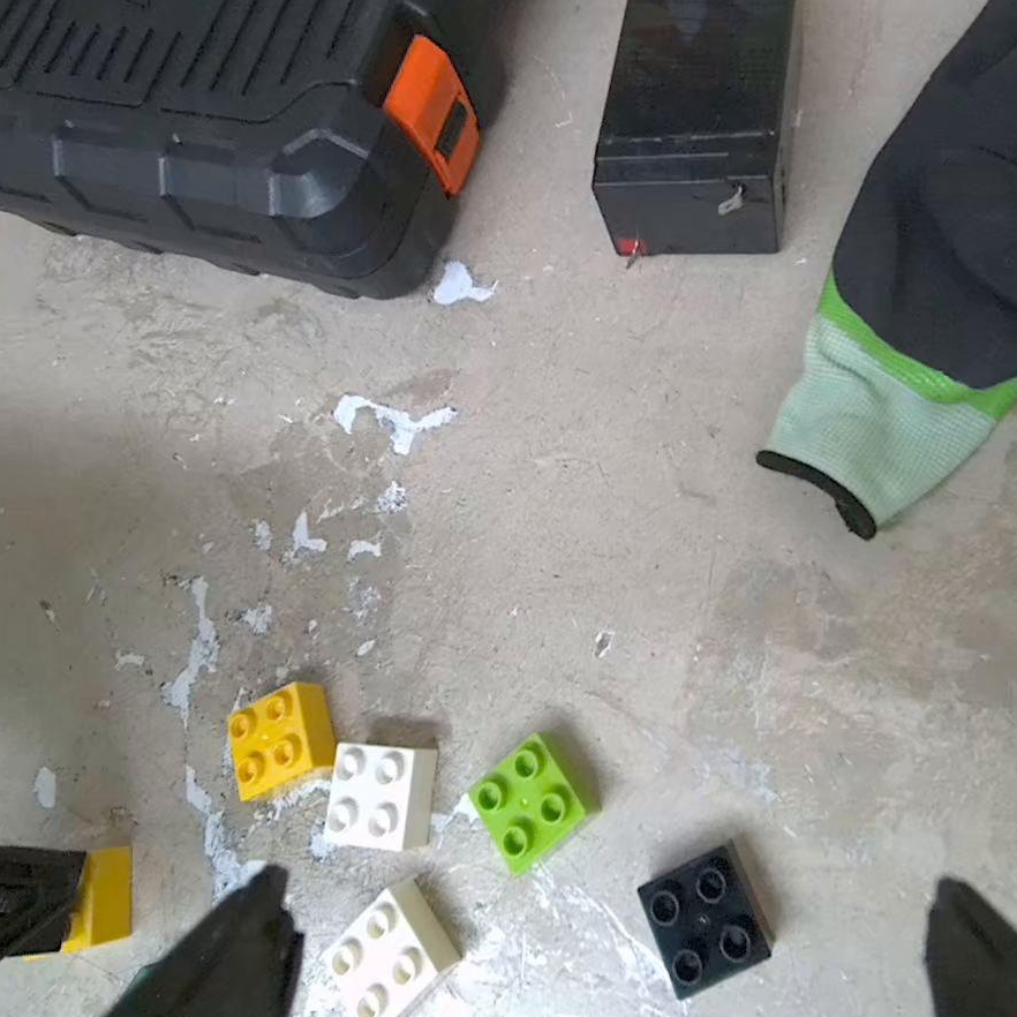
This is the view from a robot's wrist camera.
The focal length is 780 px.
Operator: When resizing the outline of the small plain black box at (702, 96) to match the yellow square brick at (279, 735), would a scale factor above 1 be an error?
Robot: yes
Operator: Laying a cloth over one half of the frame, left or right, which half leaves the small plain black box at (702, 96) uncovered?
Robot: left
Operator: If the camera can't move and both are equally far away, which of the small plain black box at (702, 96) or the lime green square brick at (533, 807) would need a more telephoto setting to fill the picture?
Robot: the lime green square brick
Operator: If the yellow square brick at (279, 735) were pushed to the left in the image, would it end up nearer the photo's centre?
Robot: no
